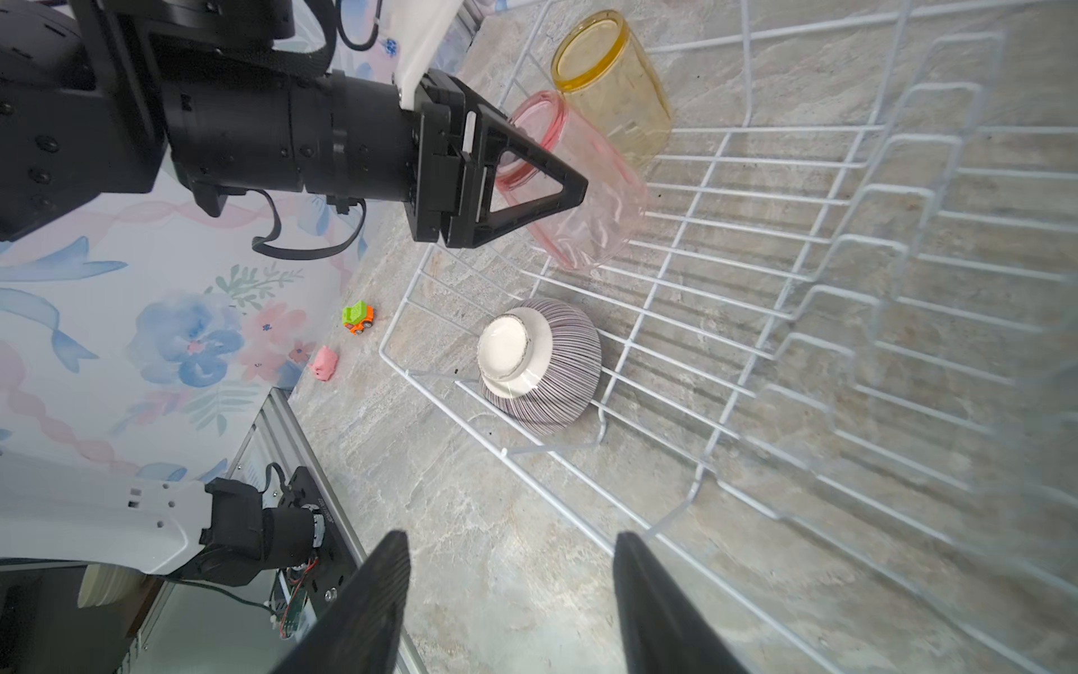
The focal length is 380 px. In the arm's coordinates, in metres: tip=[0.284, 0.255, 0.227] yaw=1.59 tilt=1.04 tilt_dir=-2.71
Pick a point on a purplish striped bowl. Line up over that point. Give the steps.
Purplish striped bowl: at (542, 361)
Spot straight below the gripper: (685, 535)
Gap right in the image ≈ -0.064 m
Gap up in the image ≈ 0.109 m
Image right, in the arm's axes = (cos(yaw), sin(yaw)) = (cos(1.59), sin(1.59)) = (-0.019, 1.000)
Image up, in the arm's axes = (-sin(yaw), cos(yaw)) = (-1.000, -0.019)
Move = gap right × image right + gap up × image up = -0.064 × (-0.019, 1.000) + 0.109 × (-1.000, -0.019) = (-0.108, -0.066) m
Target = tip + move = (0.284, 0.255) + (-0.108, -0.066) = (0.176, 0.189) m
Length of the move = √((-0.108)² + (-0.066)²) = 0.127 m
Lined up to begin with (within 0.02 m)? 0.127 ≥ 0.02, so no
